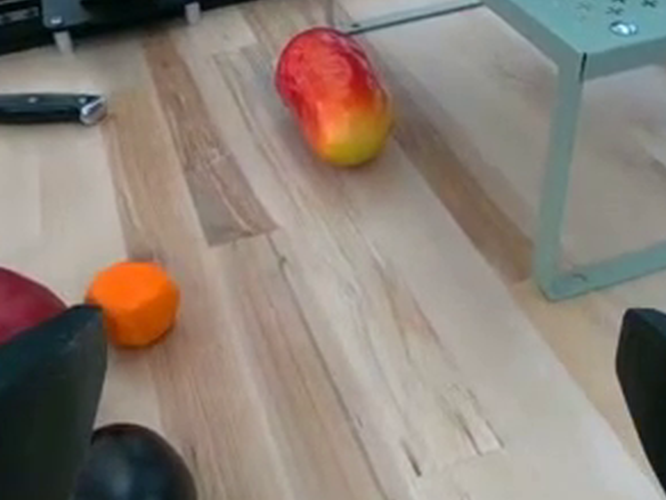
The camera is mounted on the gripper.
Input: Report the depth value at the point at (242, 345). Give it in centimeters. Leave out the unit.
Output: 35.1
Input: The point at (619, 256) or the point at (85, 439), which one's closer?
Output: point at (85, 439)
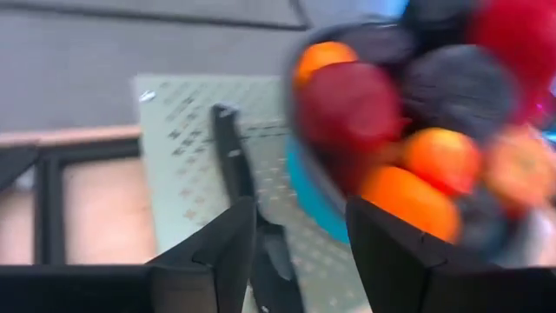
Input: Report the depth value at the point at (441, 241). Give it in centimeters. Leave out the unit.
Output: 6.9
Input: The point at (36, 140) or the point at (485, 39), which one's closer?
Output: point at (485, 39)
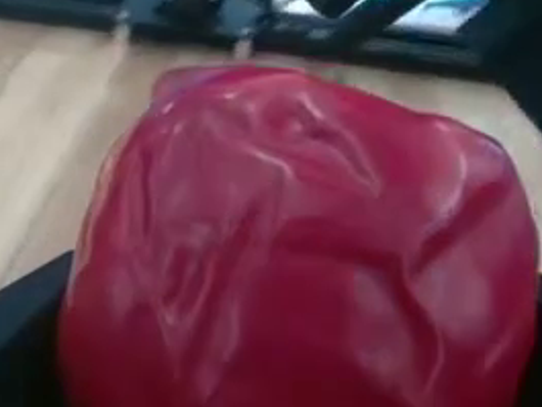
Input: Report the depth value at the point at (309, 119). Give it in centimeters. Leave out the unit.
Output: 7.4
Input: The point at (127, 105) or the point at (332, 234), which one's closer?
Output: point at (332, 234)
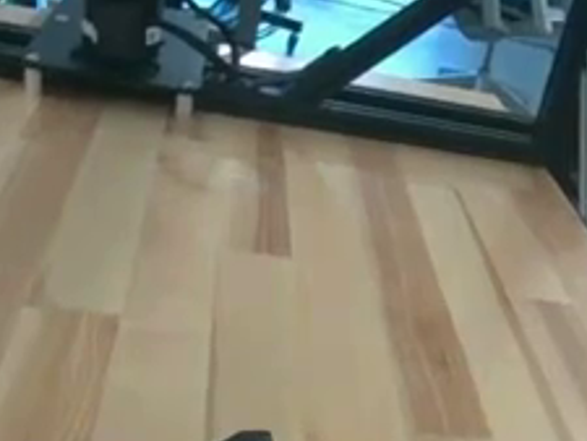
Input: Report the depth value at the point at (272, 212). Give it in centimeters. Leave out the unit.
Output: 56.2
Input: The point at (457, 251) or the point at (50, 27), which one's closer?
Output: point at (457, 251)
